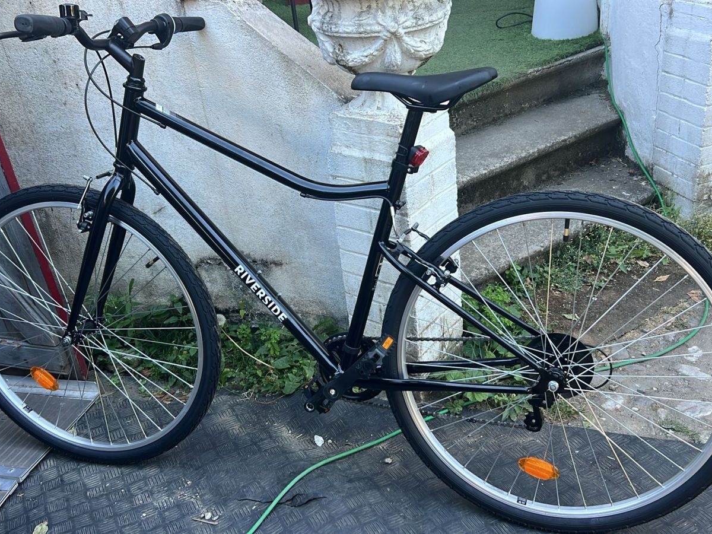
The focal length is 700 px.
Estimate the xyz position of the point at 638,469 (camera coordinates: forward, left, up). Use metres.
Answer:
(2.40, -0.97, -0.70)

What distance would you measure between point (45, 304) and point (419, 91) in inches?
75.2

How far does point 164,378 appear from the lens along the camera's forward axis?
3120 millimetres

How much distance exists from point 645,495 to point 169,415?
6.03 feet

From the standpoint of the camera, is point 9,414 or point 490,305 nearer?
point 490,305

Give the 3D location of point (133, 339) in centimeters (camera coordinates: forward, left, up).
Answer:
(310, 98, -32)

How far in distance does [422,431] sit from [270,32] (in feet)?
4.86

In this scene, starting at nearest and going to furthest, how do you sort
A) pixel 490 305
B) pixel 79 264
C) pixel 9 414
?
pixel 490 305 < pixel 9 414 < pixel 79 264

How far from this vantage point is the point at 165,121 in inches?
86.7

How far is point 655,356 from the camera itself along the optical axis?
2611 millimetres

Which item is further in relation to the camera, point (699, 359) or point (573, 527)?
point (699, 359)

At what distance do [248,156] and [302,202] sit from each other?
605 millimetres

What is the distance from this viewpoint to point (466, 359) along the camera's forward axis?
2151mm

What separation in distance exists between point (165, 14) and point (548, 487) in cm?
198

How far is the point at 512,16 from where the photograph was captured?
4.63 metres

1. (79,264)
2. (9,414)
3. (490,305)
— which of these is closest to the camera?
(490,305)

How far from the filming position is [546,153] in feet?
11.2

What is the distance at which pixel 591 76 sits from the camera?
12.9 feet

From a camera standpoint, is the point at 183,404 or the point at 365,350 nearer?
the point at 365,350

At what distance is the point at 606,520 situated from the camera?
213cm

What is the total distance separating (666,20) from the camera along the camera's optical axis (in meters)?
3.15

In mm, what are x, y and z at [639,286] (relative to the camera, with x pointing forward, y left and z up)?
(3239, -1314, -89)

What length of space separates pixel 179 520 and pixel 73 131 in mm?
1627
